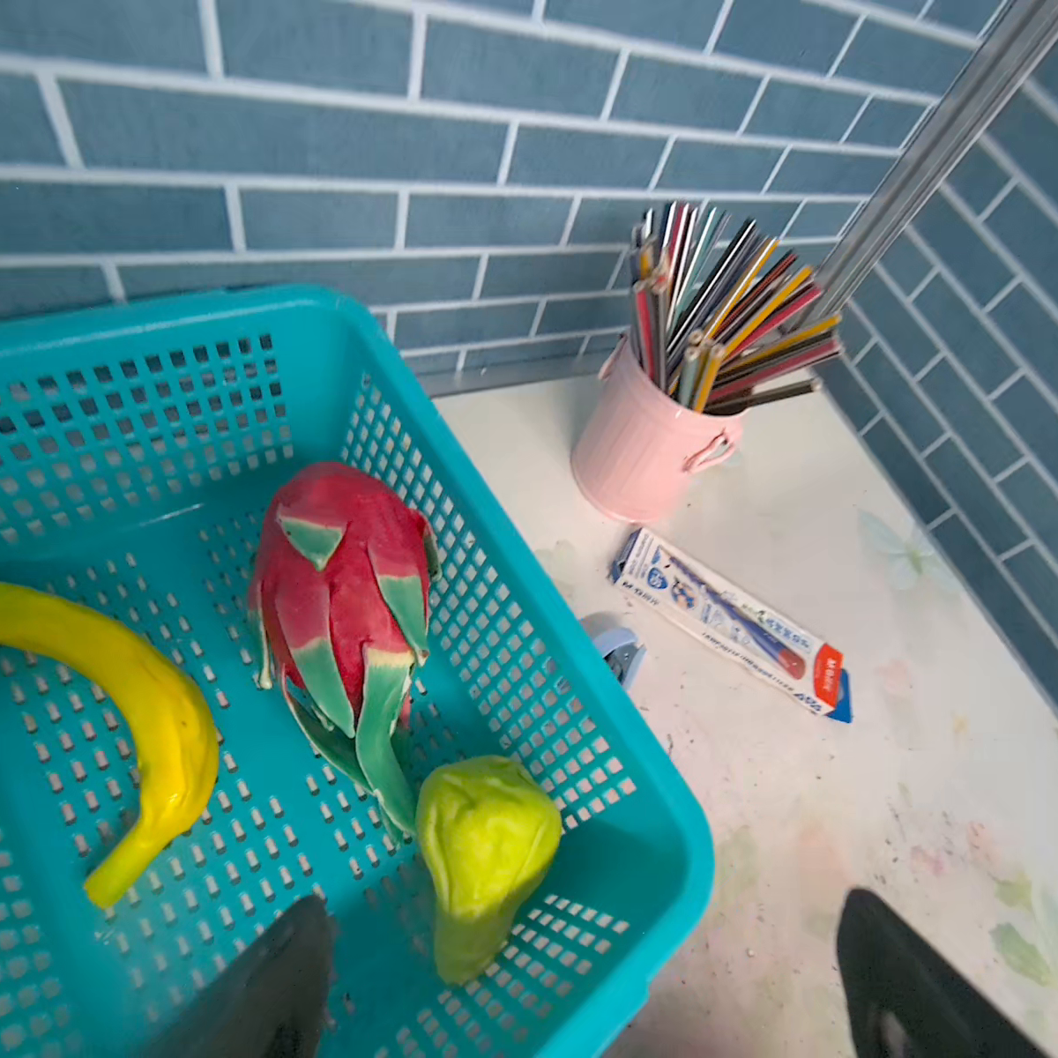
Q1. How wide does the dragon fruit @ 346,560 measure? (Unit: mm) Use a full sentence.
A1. In reality, the dragon fruit @ 346,560 is 76 mm wide.

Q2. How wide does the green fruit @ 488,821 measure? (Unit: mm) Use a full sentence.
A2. In reality, the green fruit @ 488,821 is 55 mm wide.

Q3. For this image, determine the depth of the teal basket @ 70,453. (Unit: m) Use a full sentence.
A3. The camera is separated from the teal basket @ 70,453 by 0.289 m.

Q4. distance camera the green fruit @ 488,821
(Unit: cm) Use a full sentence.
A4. From where the picture was taken, the green fruit @ 488,821 is about 26.8 cm away.

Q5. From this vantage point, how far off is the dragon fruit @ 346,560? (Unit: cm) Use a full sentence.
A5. The dragon fruit @ 346,560 is at a depth of 26.9 cm.

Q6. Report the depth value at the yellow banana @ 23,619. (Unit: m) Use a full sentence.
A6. The camera is separated from the yellow banana @ 23,619 by 0.269 m.

